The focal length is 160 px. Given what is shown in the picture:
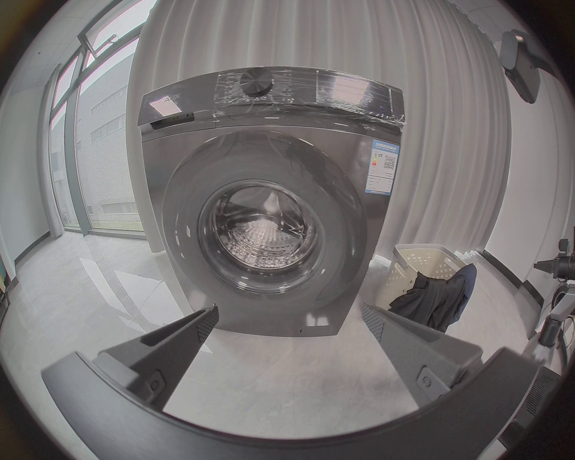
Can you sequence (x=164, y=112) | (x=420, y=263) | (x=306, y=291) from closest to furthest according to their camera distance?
1. (x=164, y=112)
2. (x=306, y=291)
3. (x=420, y=263)

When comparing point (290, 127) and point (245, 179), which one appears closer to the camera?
point (290, 127)

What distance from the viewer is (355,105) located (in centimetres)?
22.0

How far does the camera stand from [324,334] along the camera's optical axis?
0.55 m

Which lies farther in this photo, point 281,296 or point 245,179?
point 281,296

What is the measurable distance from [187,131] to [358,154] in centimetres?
34.3

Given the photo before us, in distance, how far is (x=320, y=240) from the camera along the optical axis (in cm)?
35.6

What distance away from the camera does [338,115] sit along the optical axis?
23.2cm

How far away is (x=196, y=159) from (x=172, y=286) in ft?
2.72

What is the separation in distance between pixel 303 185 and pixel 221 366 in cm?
66.7

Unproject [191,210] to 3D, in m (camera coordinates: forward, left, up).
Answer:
(0.314, 0.213, 0.043)

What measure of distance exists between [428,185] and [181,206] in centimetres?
132.9

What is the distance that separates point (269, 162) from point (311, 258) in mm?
243

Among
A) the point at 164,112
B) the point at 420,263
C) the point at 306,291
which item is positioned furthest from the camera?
the point at 420,263

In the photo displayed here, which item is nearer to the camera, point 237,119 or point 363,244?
point 237,119

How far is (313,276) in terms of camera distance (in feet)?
1.26

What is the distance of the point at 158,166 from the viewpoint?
0.919ft

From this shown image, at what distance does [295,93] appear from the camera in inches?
8.56

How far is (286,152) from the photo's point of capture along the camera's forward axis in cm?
27.4

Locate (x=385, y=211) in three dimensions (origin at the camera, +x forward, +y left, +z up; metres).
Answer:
(0.319, -0.223, 0.042)

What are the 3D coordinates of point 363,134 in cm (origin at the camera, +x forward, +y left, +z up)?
(24.9, -14.5, 18.0)

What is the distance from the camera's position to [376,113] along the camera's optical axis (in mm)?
221

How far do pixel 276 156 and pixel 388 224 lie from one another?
3.164ft
